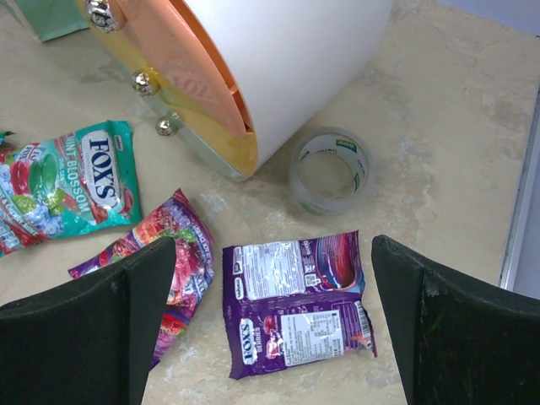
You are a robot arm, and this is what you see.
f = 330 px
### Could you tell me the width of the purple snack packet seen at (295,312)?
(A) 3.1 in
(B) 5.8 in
B

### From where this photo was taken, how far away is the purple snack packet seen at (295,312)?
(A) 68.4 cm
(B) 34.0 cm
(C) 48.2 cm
B

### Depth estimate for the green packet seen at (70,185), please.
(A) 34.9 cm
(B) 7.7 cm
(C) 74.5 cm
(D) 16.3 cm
A

